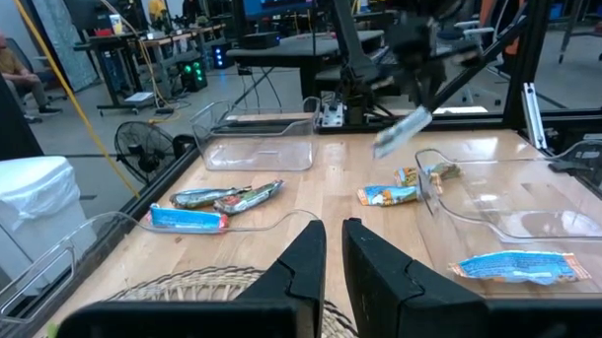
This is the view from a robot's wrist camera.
does the spot at pixel (364, 115) sit closer to the lens than the spot at pixel (421, 78) does -> no
Estimate the camera's range to the spot at pixel (28, 177). Give it in centimetres. -> about 128.4 cm
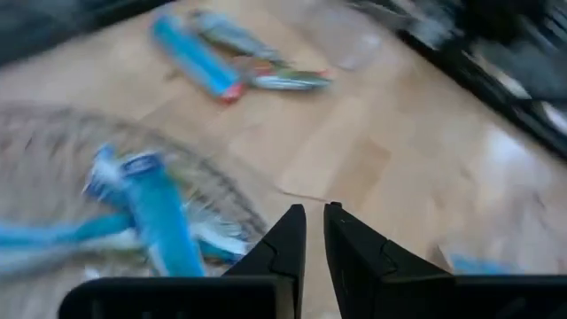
does the spot at pixel (146, 116) sit closer to the lens than the spot at pixel (263, 51) does -> yes
Estimate the camera's range to the spot at pixel (233, 252). Give it in centimetres. -> about 23.7 cm
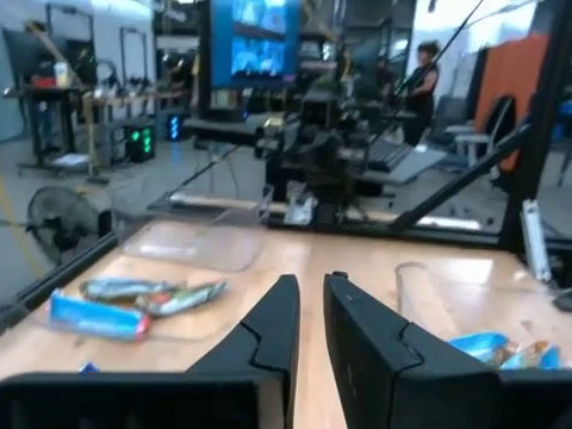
does the spot at pixel (284, 348) sit closer to the lens than the spot at pixel (499, 109) does -> yes
Estimate the camera's range to the spot at pixel (279, 224). Give it in centimetres. -> about 80.5 cm
